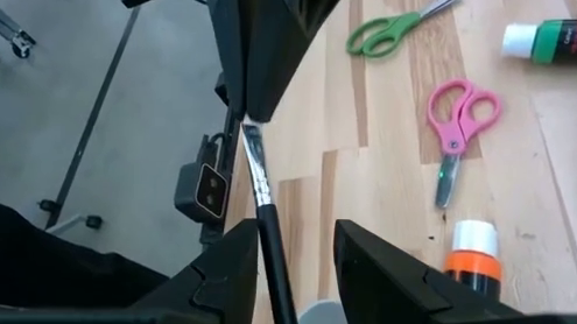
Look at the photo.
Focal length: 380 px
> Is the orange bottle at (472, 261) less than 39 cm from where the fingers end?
yes
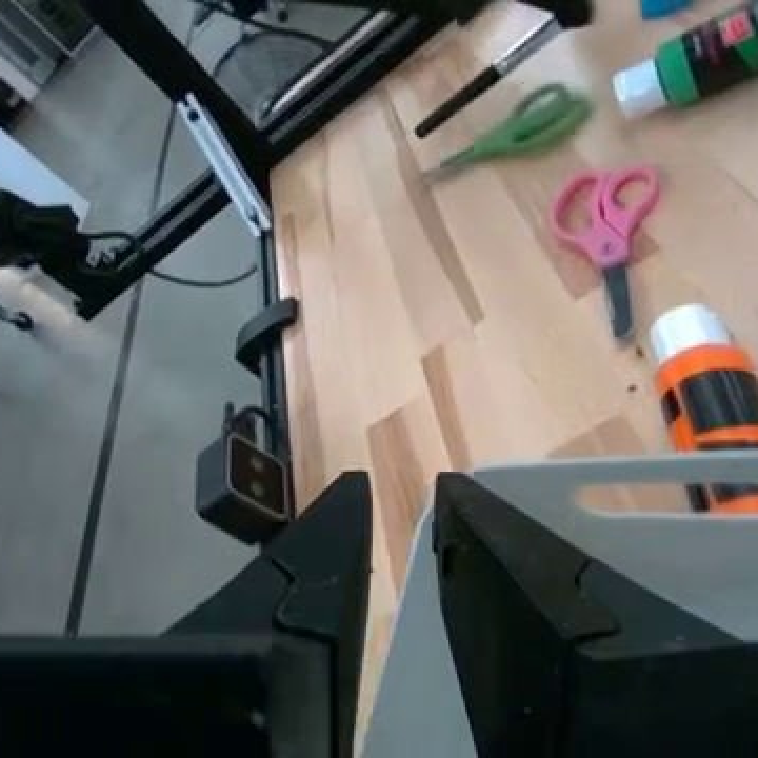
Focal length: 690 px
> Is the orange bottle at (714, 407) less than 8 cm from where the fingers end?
no
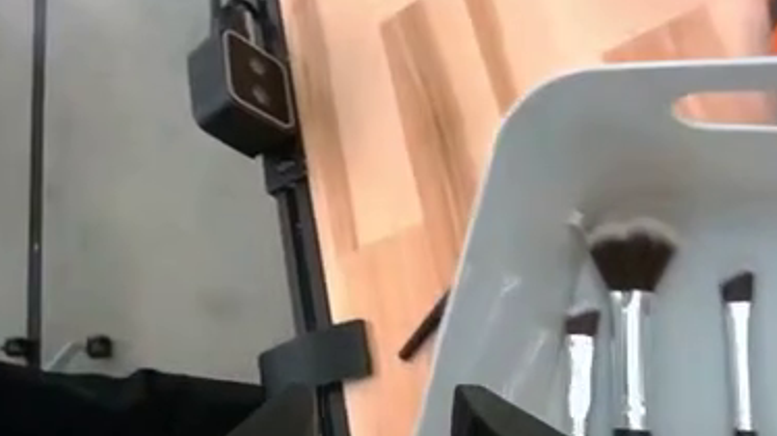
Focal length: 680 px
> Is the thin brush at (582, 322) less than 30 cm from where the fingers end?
yes
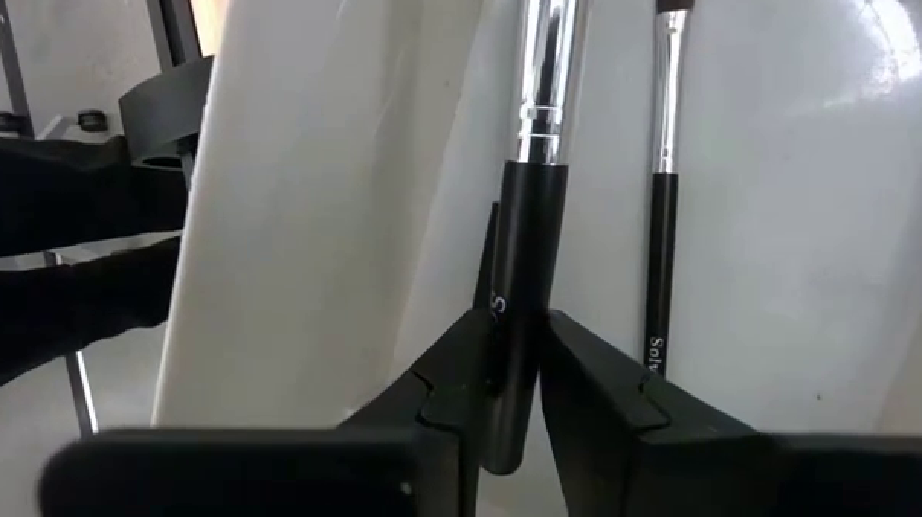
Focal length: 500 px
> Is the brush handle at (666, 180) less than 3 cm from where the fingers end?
no
